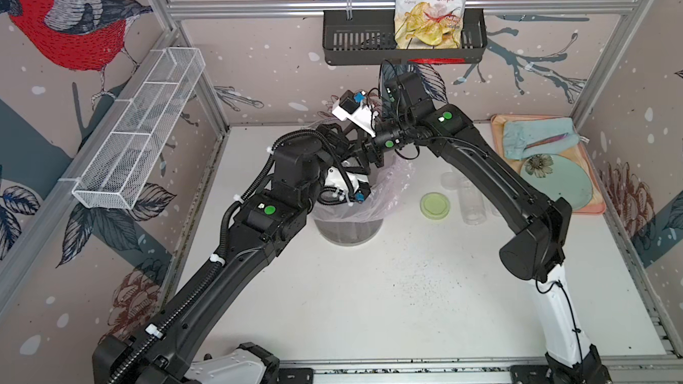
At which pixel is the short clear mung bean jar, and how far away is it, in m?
(473, 201), 1.012 m
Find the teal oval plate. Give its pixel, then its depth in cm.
(558, 175), 108.6 cm
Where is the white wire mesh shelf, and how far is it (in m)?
(129, 148), 0.762 m
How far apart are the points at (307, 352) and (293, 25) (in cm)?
82.6
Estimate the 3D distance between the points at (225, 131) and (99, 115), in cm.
52.0
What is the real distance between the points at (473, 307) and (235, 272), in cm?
59.1
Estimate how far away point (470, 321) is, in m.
0.833
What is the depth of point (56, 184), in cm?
63.6
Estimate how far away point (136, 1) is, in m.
0.870
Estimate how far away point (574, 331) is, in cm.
62.7
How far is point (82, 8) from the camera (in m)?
0.722
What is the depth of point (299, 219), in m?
0.551
